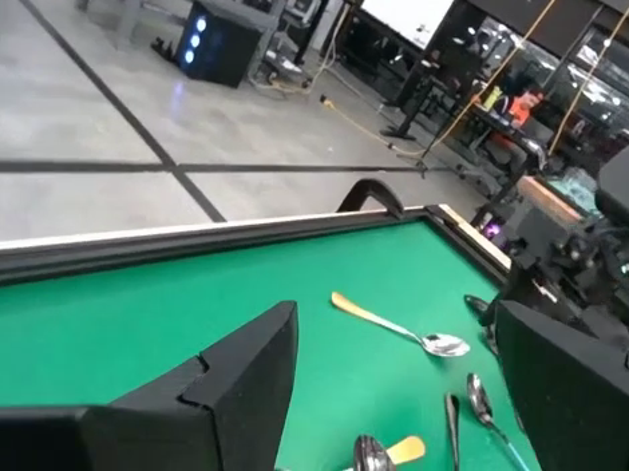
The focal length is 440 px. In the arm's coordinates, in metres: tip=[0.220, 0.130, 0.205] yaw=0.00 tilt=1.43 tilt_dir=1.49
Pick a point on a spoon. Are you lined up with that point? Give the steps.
Spoon: pixel (443, 345)
Going straight down, the gripper lands: below the image
Error right in the image ≈ 0.212 m
Error up in the image ≈ 0.289 m
Image right, in the arm's axes = (cos(yaw), sin(yaw)) = (cos(0.00), sin(0.00)) = (1.000, 0.000)
Image up, in the arm's axes = (-sin(yaw), cos(yaw)) = (0.000, 1.000)
Move = error right · image right + error up · image up = 0.212 · (1.000, 0.000) + 0.289 · (0.000, 1.000) = (0.212, 0.289) m
Goal = tip + move = (0.220, 0.130) + (0.212, 0.289) = (0.432, 0.419) m
Distance to move = √(0.212² + 0.289²) = 0.358 m
Lined up (within 0.02 m)? 0.358 ≥ 0.02, so no
